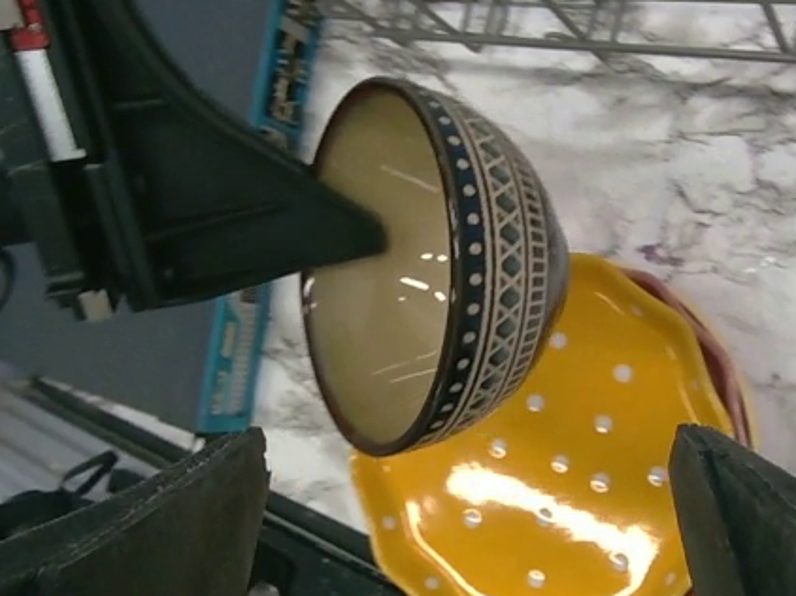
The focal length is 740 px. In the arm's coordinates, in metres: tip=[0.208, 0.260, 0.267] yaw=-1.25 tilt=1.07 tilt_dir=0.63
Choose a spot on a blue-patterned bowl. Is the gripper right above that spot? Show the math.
Blue-patterned bowl: pixel (427, 331)
Where the gripper would land: (741, 440)
Offset right in the image ≈ -0.069 m
Offset up in the image ≈ 0.040 m
Image right, in the arm's axes = (cos(yaw), sin(yaw)) = (cos(-1.25), sin(-1.25)) = (0.315, -0.949)
Image up, in the arm's axes = (-sin(yaw), cos(yaw)) = (0.949, 0.315)
Move = offset right × image right + offset up × image up = -0.069 × (0.315, -0.949) + 0.040 × (0.949, 0.315) = (0.016, 0.078) m
Target = tip + move = (0.208, 0.260) + (0.016, 0.078) = (0.224, 0.338) m
Distance to move = √(0.016² + 0.078²) = 0.080 m
Lined up (within 0.02 m)? 0.080 ≥ 0.02, so no
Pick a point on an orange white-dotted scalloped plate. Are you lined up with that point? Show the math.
Orange white-dotted scalloped plate: pixel (527, 532)
Where the gripper would land: (741, 440)
Offset right in the image ≈ -0.095 m
Offset up in the image ≈ -0.043 m
Image right, in the arm's axes = (cos(yaw), sin(yaw)) = (cos(-1.25), sin(-1.25)) = (0.315, -0.949)
Image up, in the arm's axes = (-sin(yaw), cos(yaw)) = (0.949, 0.315)
Move = offset right × image right + offset up × image up = -0.095 × (0.315, -0.949) + (-0.043) × (0.949, 0.315) = (-0.071, 0.077) m
Target = tip + move = (0.208, 0.260) + (-0.071, 0.077) = (0.137, 0.337) m
Distance to move = √((-0.071)² + 0.077²) = 0.105 m
Lined up (within 0.02 m)? 0.105 ≥ 0.02, so no
